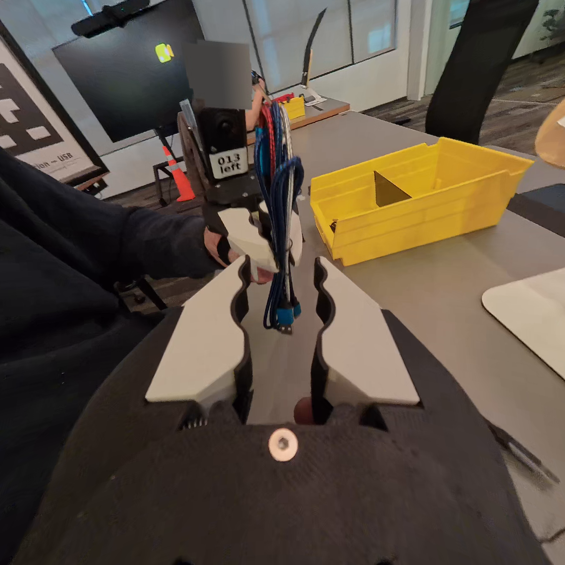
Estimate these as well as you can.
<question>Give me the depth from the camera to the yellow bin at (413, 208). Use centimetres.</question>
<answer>35.6 cm</answer>
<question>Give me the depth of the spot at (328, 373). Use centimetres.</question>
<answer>7.0 cm</answer>
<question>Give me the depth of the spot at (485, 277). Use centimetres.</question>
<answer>33.3 cm</answer>
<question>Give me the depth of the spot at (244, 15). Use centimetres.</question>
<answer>361.6 cm</answer>
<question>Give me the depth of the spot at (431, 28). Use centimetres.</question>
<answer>367.6 cm</answer>
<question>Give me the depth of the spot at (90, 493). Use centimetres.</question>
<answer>4.6 cm</answer>
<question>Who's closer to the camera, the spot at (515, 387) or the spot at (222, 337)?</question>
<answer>the spot at (222, 337)</answer>
